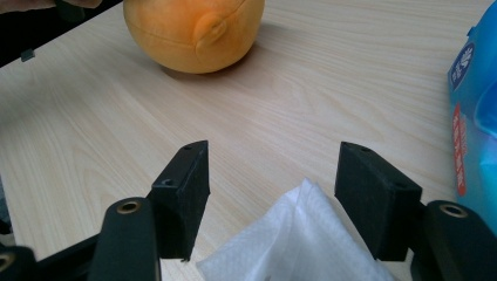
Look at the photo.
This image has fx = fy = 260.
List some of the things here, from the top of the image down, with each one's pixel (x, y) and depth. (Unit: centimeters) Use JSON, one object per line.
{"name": "orange plush toy", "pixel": [192, 36], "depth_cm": 21.7}
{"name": "blue plastic package", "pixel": [472, 75], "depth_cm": 13.8}
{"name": "white tissue", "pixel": [301, 237], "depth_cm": 13.0}

